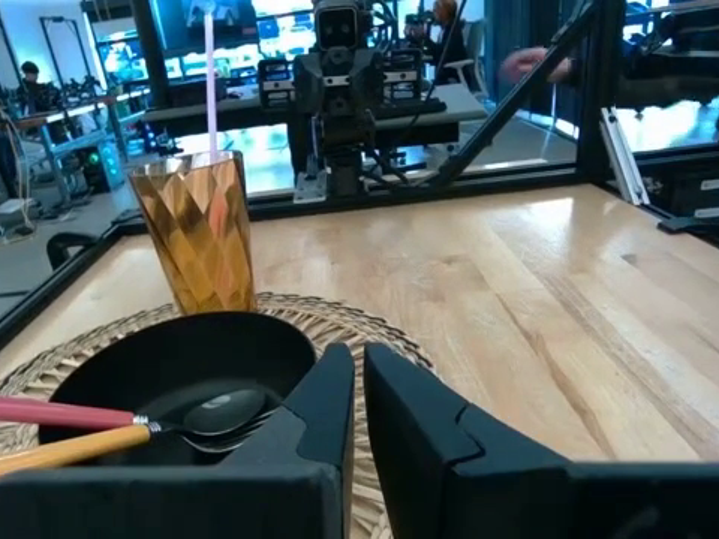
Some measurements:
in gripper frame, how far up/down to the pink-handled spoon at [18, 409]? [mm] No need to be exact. down by 101 millimeters
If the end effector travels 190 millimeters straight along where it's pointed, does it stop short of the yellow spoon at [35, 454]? nope
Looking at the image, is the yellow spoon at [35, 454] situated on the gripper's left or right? left
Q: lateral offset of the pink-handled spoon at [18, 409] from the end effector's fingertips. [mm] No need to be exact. left by 166 millimeters
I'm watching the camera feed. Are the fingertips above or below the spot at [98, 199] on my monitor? below
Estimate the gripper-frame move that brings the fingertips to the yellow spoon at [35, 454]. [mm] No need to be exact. left by 148 millimeters; down by 113 millimeters; forward by 100 millimeters
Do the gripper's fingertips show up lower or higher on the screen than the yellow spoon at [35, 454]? higher
